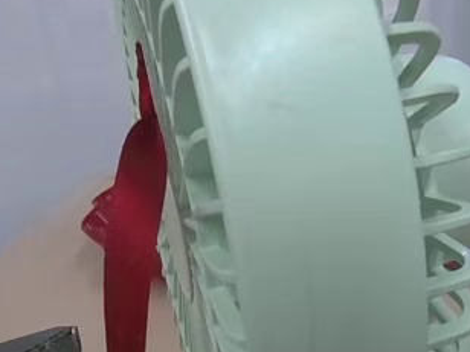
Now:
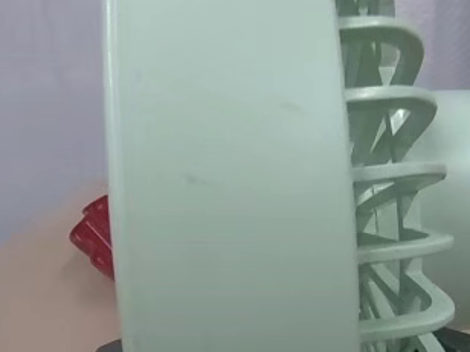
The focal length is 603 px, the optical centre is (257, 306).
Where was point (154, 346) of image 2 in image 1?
moved
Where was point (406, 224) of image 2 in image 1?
moved
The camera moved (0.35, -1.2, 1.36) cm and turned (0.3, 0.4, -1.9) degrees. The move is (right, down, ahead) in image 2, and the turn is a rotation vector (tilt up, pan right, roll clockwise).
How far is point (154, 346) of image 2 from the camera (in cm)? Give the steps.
Match in image 1: it moved, so can't triangulate
Depth ≈ 6.2 cm
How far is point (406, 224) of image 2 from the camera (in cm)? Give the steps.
Match in image 1: it moved, so can't triangulate
Depth ≈ 7.8 cm
